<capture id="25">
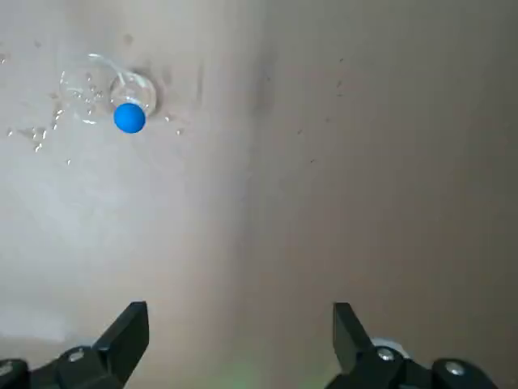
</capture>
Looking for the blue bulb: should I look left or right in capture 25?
left
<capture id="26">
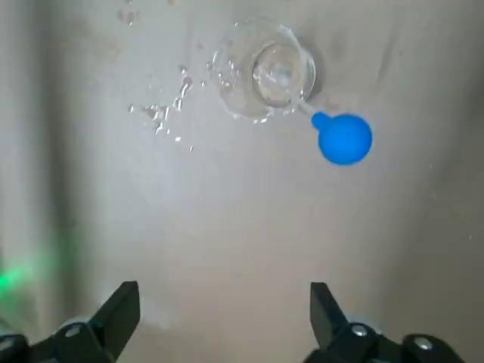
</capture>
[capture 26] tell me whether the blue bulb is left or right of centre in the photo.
right
